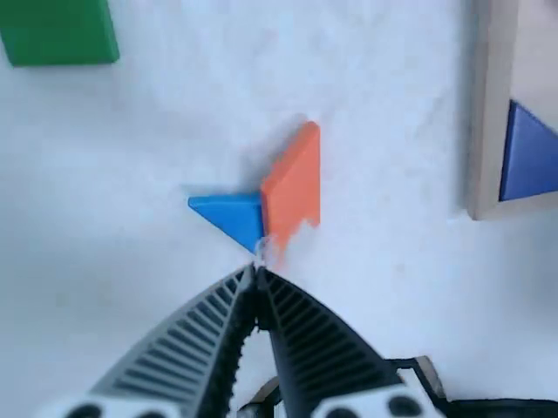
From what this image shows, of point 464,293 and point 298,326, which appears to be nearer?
point 298,326

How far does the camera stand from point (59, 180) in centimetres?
17.1

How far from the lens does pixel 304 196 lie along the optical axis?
17.0 centimetres

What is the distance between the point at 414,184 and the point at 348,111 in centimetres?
4.9

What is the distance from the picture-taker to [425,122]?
0.540 feet

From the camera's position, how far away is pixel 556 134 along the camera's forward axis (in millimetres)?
167

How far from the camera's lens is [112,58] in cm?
13.8

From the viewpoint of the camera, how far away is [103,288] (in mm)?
205

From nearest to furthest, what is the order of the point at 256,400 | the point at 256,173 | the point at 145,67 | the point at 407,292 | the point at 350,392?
1. the point at 350,392
2. the point at 145,67
3. the point at 256,173
4. the point at 407,292
5. the point at 256,400

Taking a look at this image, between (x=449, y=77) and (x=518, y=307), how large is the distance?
149 mm

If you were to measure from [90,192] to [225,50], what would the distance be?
0.285 ft

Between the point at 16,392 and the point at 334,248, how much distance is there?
22.3cm

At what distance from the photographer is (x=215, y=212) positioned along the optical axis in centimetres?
17.4

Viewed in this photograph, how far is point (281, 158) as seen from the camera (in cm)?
16.8

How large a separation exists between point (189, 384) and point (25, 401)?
243mm

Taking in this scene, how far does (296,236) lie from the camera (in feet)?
0.629

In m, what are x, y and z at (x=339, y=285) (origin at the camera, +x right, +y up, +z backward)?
(0.033, -0.041, -0.211)

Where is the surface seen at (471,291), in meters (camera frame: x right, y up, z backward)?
(0.106, -0.045, -0.219)

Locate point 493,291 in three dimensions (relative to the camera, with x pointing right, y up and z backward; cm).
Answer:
(11.9, -4.5, -21.9)

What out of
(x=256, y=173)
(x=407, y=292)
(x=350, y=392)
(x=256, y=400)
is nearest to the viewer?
(x=350, y=392)

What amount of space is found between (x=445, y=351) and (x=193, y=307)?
0.199m

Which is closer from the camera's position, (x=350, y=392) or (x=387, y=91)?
(x=350, y=392)

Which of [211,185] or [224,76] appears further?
[211,185]
